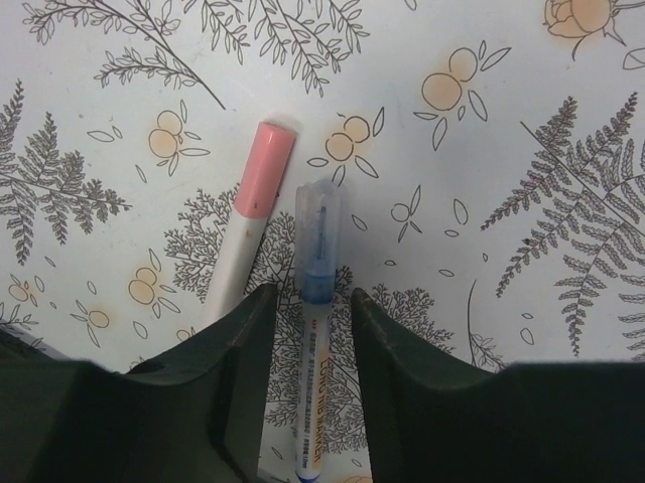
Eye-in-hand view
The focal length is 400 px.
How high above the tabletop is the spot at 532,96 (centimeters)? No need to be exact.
0 centimeters

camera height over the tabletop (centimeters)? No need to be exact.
14 centimeters

